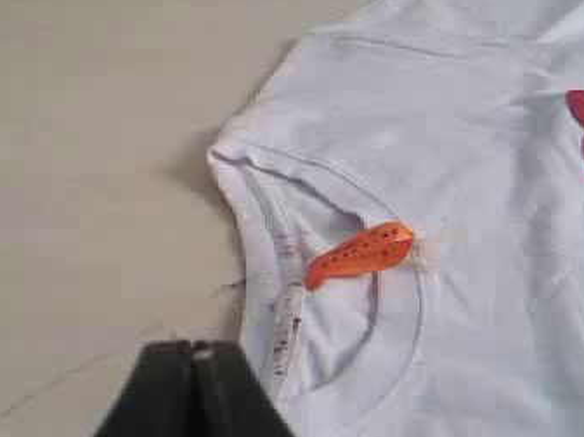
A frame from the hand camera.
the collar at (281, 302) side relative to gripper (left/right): right
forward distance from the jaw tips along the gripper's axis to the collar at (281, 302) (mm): 221
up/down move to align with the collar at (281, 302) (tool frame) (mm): 106 down
